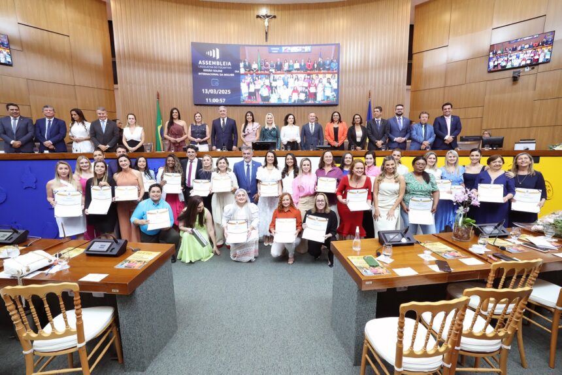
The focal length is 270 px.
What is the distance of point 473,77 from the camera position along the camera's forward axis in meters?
8.05

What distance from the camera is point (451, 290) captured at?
2.38m

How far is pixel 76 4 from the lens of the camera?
760 centimetres

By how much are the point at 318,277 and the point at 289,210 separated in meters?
1.03

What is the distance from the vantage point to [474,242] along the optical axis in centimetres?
266

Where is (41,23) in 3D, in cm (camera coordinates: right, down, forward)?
(-621, -424, 706)

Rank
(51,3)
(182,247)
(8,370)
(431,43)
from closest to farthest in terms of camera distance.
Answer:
(8,370) < (182,247) < (51,3) < (431,43)

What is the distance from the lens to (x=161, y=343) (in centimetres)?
233

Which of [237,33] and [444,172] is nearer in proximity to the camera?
[444,172]

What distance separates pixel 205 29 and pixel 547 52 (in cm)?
907

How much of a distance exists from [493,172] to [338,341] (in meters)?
3.08

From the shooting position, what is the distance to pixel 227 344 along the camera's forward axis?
2.40m

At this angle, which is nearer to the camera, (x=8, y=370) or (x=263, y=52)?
(x=8, y=370)

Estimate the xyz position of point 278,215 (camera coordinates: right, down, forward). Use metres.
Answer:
(-0.04, 0.42, 4.08)

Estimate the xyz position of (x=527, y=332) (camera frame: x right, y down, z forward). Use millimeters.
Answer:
(2331, 1365, 2572)

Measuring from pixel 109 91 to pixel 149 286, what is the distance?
8.69 m

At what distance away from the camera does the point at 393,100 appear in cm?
840

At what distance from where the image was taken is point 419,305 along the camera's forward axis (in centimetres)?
138

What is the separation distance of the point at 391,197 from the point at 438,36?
25.2 ft

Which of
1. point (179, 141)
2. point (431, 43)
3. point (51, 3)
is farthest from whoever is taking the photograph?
point (431, 43)

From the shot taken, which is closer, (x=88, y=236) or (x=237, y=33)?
(x=88, y=236)

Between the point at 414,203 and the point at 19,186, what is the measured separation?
20.4 feet

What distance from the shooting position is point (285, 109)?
28.2 feet
